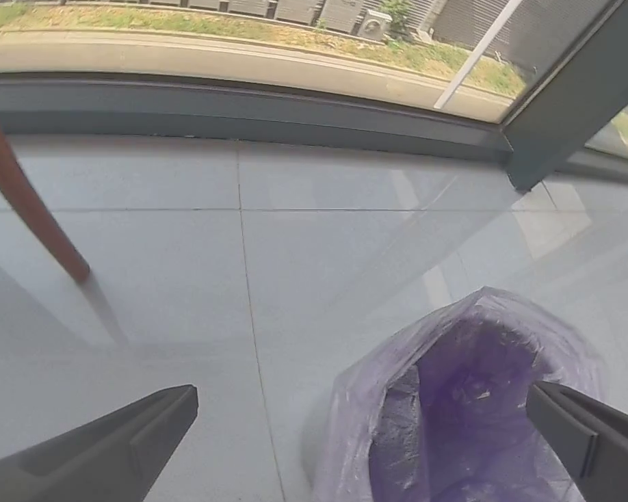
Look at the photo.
Question: Please tell me the depth of the point at (111, 321) as seen from the camera. In centimeters, please.
Answer: 41.3 cm

Question: Please tell me the depth of the point at (546, 279) as seen from the camera. In centimeters, please.
Answer: 66.0 cm

Question: Please tell me the depth of the point at (559, 259) as seen from the camera. In centimeters, please.
Answer: 70.1 cm

Question: Please tell me the depth of the point at (607, 103) as seen from the camera. In centimeters, please.
Answer: 50.8 cm

Question: Please tell me the depth of the point at (244, 391) as seen from the camera. In centimeters, please.
Answer: 42.5 cm

Question: Please tell me the depth of the point at (152, 286) as seen from the camera. In centimeters, please.
Answer: 44.7 cm

Question: How far off is the point at (591, 152) from whoever took this picture, in centimeters?
Answer: 91.8 cm

Question: dist the point at (559, 259) to the point at (244, 391), in centimeters?
Answer: 71.4 cm

